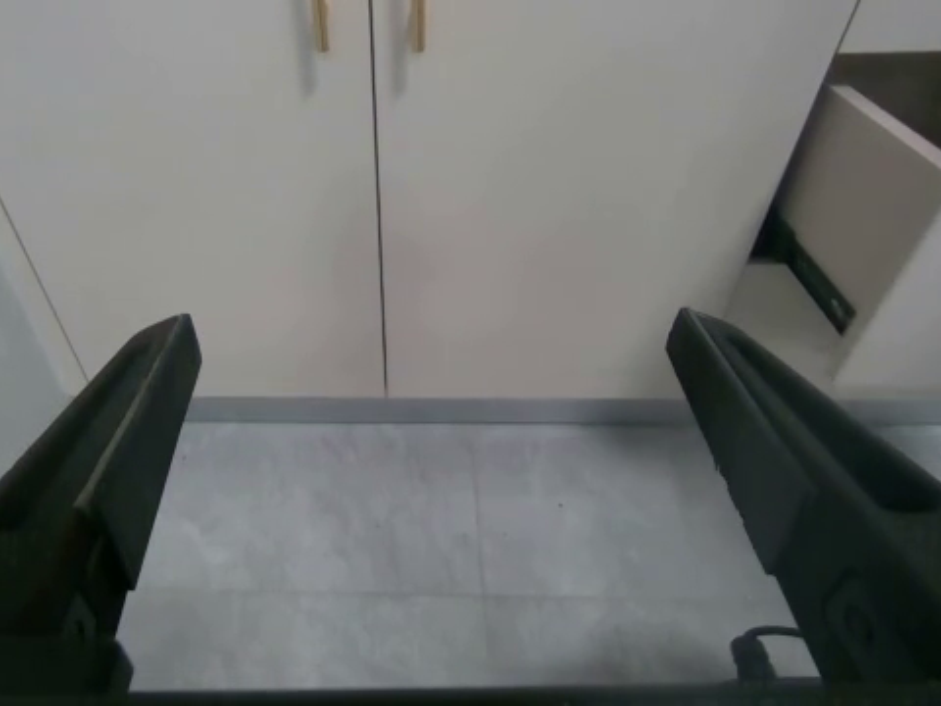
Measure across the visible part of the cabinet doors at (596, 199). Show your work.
Physical size ≈ 41.2 cm
Edges: (381, 199), (769, 199)
Apparent size = 769 - 381 = 388 px
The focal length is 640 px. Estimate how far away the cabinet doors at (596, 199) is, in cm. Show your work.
Depth = focal length * physical size / apparent size = 640 * 41.2 / 388 = 68.0 cm
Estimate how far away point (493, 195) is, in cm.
67.2
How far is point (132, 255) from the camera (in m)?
0.724
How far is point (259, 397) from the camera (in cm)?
89.6
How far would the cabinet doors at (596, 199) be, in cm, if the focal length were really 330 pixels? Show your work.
Depth = focal length * physical size / apparent size = 330 * 41.2 / 388 = 35.0 cm
